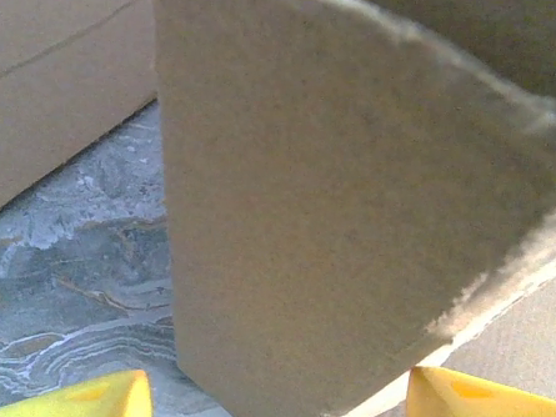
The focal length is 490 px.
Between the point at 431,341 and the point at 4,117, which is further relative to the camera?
the point at 4,117

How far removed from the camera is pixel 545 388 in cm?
20.7

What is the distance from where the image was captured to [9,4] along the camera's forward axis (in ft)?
0.615

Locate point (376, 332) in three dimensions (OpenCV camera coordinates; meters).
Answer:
(0.014, 0.018, 0.072)

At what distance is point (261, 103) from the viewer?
0.191 feet

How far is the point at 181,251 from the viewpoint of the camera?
9.8 centimetres

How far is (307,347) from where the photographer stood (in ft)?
0.292

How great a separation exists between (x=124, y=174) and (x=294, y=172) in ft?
0.449

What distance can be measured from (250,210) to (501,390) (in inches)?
1.96

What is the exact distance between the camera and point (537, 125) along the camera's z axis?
41 millimetres

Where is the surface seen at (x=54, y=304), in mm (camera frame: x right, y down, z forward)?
(-72, 31, 157)

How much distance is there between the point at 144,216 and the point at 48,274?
0.038m

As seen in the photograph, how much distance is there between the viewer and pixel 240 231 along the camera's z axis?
0.079 metres

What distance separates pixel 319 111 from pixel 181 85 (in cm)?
2.2

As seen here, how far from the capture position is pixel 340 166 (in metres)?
0.057

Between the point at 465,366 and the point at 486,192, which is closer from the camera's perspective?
the point at 486,192

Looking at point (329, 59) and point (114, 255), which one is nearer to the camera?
point (329, 59)

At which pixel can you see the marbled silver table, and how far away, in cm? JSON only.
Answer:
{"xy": [51, 286], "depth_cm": 15.9}
